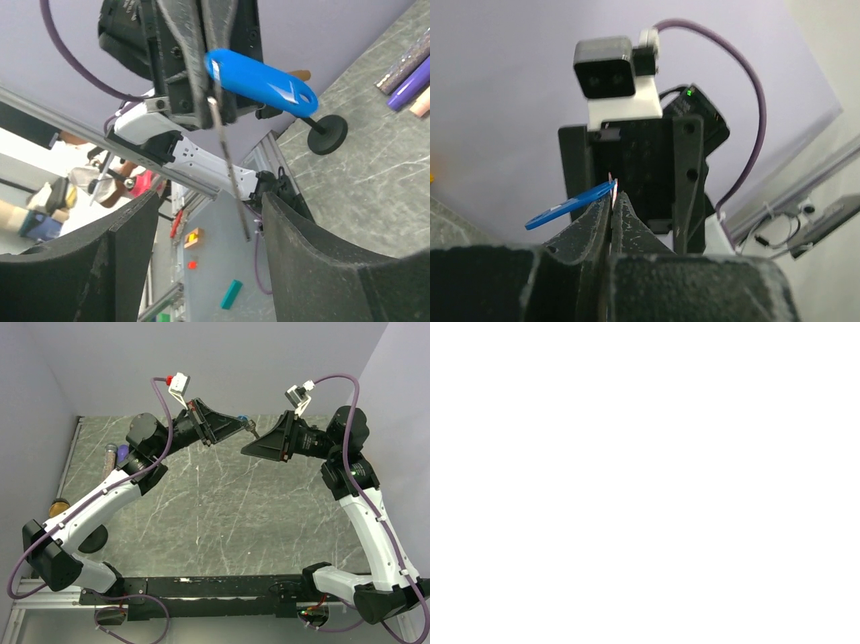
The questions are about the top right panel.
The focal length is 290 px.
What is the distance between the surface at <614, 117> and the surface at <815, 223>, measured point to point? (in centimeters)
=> 65.6 centimeters
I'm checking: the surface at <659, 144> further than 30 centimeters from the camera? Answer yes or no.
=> no
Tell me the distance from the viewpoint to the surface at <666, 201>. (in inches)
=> 9.1 inches
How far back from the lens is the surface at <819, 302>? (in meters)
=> 1.217 meters
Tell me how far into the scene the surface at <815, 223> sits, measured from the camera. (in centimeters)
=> 70.0 centimeters
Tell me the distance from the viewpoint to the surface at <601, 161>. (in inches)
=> 8.9 inches
